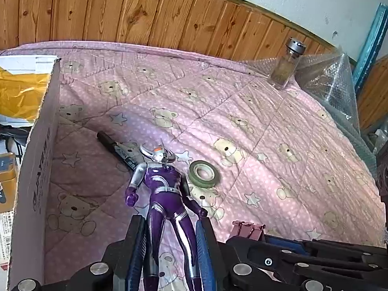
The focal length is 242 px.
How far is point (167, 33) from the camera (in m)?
0.614
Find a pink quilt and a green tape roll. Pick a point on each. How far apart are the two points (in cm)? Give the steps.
Pink quilt: pixel (249, 146), depth ≈ 45.7 cm
Green tape roll: pixel (204, 172), depth ≈ 37.7 cm
Difference in the image plane ≈ 11.1 cm
Depth difference = 45.7 − 37.7 = 8.0 cm
Straight-line distance = √(difference in the image plane² + depth difference²) = √(11.1² + 8.0²) = 13.7 cm
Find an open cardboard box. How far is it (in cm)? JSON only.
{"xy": [35, 169], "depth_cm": 19.2}
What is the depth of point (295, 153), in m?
0.494
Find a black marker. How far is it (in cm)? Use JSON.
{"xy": [118, 152], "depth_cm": 34.4}
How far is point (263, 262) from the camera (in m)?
0.144
